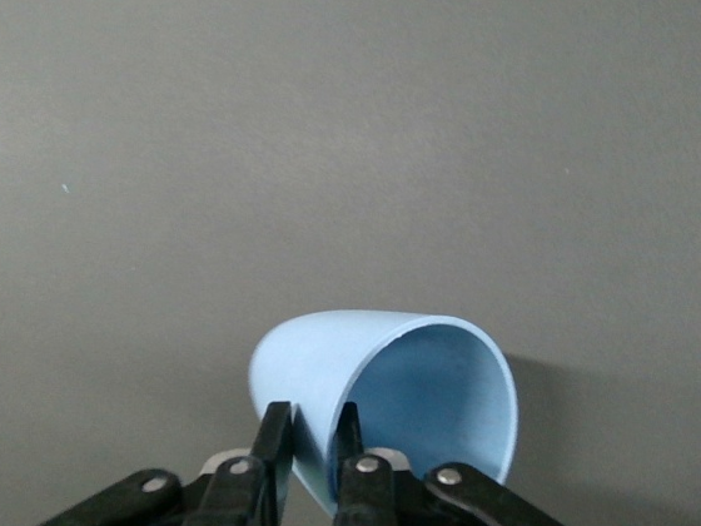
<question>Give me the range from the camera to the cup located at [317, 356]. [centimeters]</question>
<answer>16 cm</answer>
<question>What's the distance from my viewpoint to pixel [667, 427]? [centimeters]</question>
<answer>20 cm</answer>
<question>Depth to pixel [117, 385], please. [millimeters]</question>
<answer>327 mm</answer>
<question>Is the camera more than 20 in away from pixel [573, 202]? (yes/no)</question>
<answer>no</answer>
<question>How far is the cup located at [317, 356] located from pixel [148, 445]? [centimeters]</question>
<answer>21 cm</answer>
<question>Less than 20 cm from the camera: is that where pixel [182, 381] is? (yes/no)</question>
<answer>no</answer>
